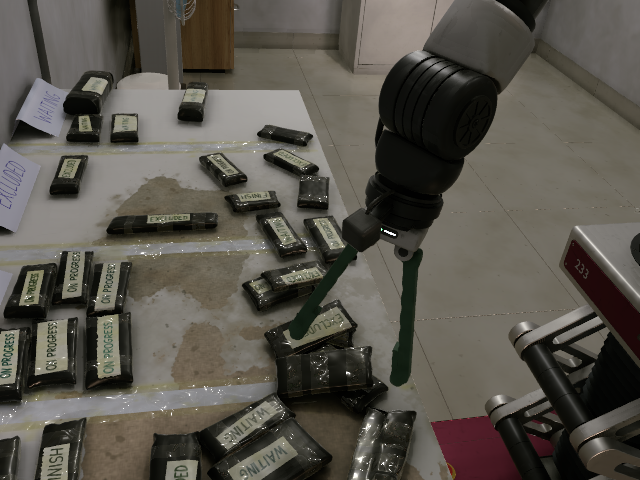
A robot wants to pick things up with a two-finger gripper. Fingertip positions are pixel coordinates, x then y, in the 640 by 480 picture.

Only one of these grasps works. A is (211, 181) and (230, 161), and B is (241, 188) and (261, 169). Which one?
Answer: A

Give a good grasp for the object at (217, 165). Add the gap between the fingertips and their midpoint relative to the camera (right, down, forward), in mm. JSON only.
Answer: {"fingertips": [[206, 180], [250, 176]], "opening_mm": 80, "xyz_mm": [-165, -112, 1111]}

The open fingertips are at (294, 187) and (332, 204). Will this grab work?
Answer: Yes

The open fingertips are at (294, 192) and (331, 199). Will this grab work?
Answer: Yes

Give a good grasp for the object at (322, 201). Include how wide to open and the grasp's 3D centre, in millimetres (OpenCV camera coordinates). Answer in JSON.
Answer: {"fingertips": [[293, 193], [332, 196]], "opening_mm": 71, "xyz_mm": [-12, -79, 1087]}

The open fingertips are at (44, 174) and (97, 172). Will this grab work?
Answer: Yes

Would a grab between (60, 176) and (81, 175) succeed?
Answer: No

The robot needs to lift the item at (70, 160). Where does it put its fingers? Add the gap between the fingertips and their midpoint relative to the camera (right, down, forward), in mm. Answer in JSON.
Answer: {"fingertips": [[50, 177], [90, 177]], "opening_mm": 66, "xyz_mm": [-437, -110, 1073]}

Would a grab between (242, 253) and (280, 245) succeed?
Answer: No

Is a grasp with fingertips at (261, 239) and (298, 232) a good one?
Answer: Yes

